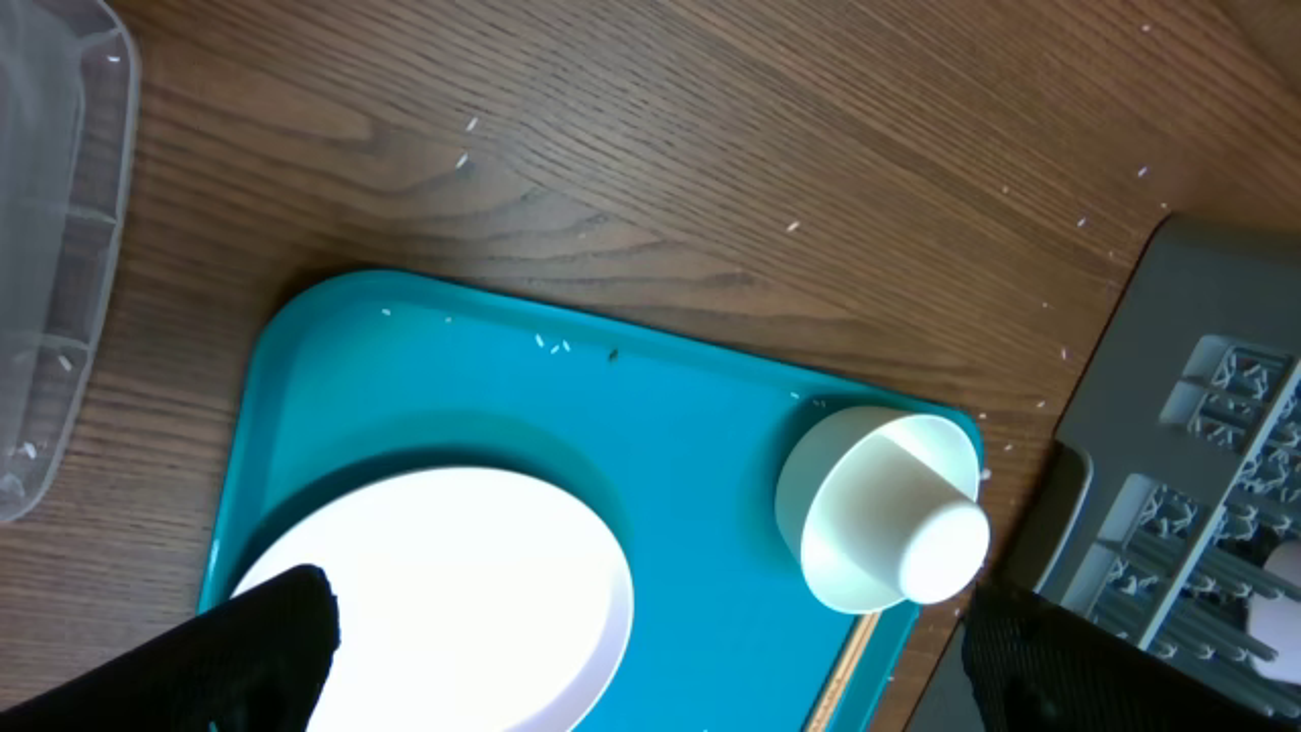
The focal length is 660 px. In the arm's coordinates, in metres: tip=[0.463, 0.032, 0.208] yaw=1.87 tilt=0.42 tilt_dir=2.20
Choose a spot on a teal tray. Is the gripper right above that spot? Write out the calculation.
Teal tray: at (417, 373)
Spot straight below the gripper: (459, 305)
Gap right in the image ≈ -0.018 m
Gap up in the image ≈ -0.029 m
Image right, in the arm's axes = (cos(yaw), sin(yaw)) = (cos(1.87), sin(1.87)) = (-0.295, 0.956)
Image up, in the arm's axes = (-sin(yaw), cos(yaw)) = (-0.956, -0.295)
Move = gap right × image right + gap up × image up = -0.018 × (-0.295, 0.956) + (-0.029) × (-0.956, -0.295) = (0.033, -0.009) m
Goal = tip + move = (0.463, 0.032) + (0.033, -0.009) = (0.496, 0.023) m
Distance to move = √(0.033² + (-0.009)²) = 0.034 m
Lined up (within 0.02 m)? 0.034 ≥ 0.02, so no
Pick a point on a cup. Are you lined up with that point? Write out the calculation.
Cup: at (883, 521)
Spot straight below the gripper: (459, 305)
Gap right in the image ≈ 0.181 m
Gap up in the image ≈ -0.108 m
Image right, in the arm's axes = (cos(yaw), sin(yaw)) = (cos(1.87), sin(1.87)) = (-0.295, 0.956)
Image up, in the arm's axes = (-sin(yaw), cos(yaw)) = (-0.956, -0.295)
Move = gap right × image right + gap up × image up = 0.181 × (-0.295, 0.956) + (-0.108) × (-0.956, -0.295) = (0.050, 0.205) m
Goal = tip + move = (0.463, 0.032) + (0.050, 0.205) = (0.513, 0.237) m
Distance to move = √(0.050² + 0.205²) = 0.211 m
Lined up (within 0.02 m)? 0.211 ≥ 0.02, so no
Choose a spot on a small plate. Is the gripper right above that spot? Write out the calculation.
Small plate: at (472, 562)
Spot straight below the gripper: (459, 305)
Gap right in the image ≈ -0.004 m
Gap up in the image ≈ -0.121 m
Image right, in the arm's axes = (cos(yaw), sin(yaw)) = (cos(1.87), sin(1.87)) = (-0.295, 0.956)
Image up, in the arm's axes = (-sin(yaw), cos(yaw)) = (-0.956, -0.295)
Move = gap right × image right + gap up × image up = -0.004 × (-0.295, 0.956) + (-0.121) × (-0.956, -0.295) = (0.117, 0.032) m
Goal = tip + move = (0.463, 0.032) + (0.117, 0.032) = (0.580, 0.064) m
Distance to move = √(0.117² + 0.032²) = 0.121 m
Lined up (within 0.02 m)? 0.121 ≥ 0.02, so no
